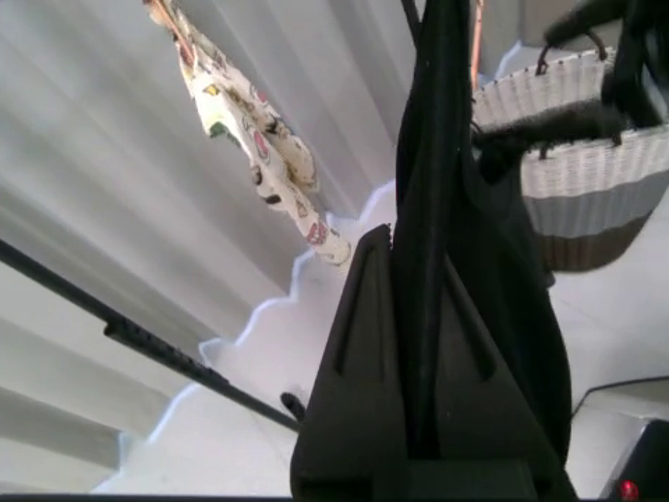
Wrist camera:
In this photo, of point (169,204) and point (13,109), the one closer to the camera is point (13,109).
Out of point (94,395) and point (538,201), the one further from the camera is point (94,395).
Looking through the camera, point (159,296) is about 4.2 feet away.
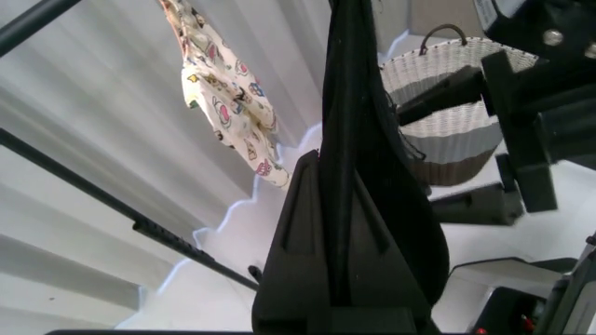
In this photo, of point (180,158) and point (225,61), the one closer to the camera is point (225,61).
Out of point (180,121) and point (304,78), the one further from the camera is point (304,78).
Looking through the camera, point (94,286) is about 3.8 feet away.
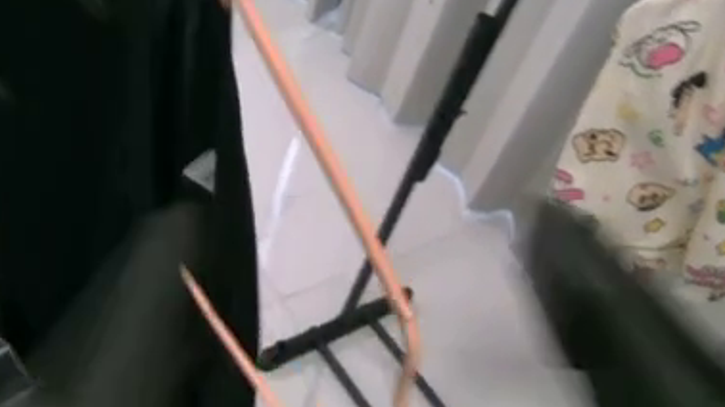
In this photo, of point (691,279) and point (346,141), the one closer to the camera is point (691,279).
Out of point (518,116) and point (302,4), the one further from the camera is point (302,4).
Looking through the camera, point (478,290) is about 4.9 feet away.
